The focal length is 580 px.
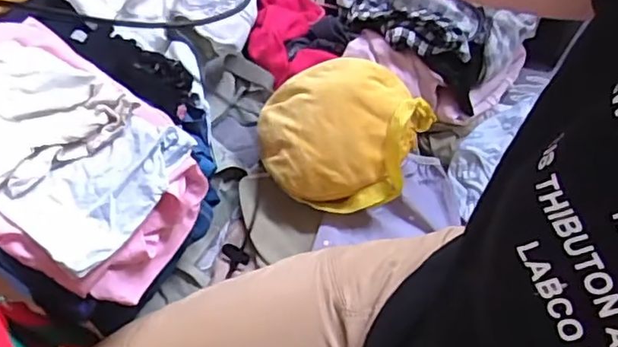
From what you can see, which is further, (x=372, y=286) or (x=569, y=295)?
(x=372, y=286)

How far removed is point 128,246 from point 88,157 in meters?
0.097

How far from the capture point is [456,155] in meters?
0.726

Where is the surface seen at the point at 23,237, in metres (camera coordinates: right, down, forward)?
(-0.266, 0.059, 0.540)

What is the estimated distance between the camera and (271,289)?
0.575 meters

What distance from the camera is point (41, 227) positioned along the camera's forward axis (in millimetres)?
548

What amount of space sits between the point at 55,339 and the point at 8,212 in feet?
0.571

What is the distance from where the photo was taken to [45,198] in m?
0.565

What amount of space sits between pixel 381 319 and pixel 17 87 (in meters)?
0.435

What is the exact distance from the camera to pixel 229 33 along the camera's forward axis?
0.804m

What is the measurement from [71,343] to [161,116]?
0.922ft

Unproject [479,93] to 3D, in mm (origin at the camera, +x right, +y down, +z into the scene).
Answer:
(218, -103, 741)

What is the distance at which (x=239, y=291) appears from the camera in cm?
58.2

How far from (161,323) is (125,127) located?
20.0cm

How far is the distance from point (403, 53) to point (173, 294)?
1.291 feet

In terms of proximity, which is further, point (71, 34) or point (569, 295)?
point (71, 34)

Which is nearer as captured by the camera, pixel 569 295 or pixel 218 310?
pixel 569 295

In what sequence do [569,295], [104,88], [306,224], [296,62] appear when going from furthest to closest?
[296,62] > [306,224] > [104,88] > [569,295]

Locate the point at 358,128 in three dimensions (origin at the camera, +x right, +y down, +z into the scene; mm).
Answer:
(56, -50, 651)

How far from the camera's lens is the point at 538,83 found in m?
0.793

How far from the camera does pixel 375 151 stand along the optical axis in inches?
25.63

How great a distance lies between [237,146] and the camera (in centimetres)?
77.0

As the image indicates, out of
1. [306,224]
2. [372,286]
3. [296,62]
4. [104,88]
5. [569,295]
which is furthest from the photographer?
[296,62]
